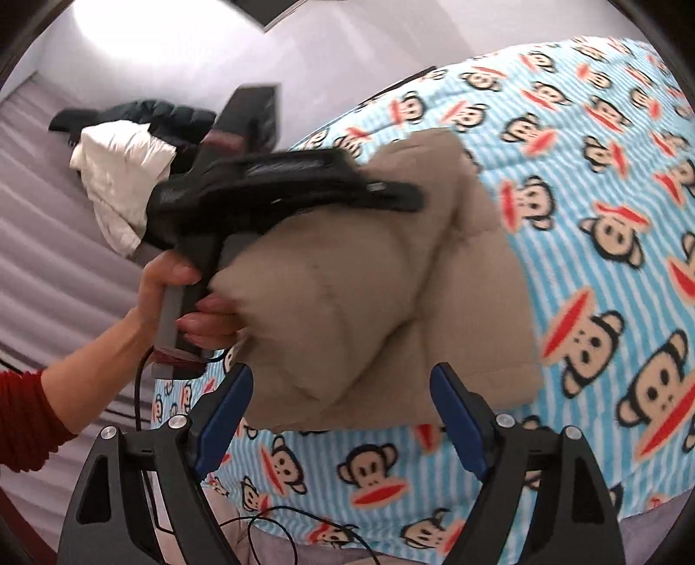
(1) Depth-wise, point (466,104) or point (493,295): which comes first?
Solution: point (493,295)
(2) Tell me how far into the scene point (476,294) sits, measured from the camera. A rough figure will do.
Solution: 0.20 m
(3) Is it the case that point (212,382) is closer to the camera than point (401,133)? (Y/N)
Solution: N
